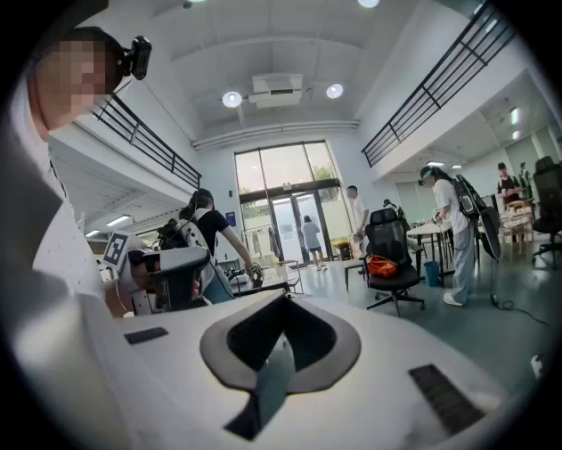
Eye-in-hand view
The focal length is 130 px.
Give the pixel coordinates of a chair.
390,242
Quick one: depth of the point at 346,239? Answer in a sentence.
The range from the camera to the point at 346,239 is 4.28 metres.
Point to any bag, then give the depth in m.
382,265, 1.23 metres
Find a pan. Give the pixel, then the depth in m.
I can't see the pan here.
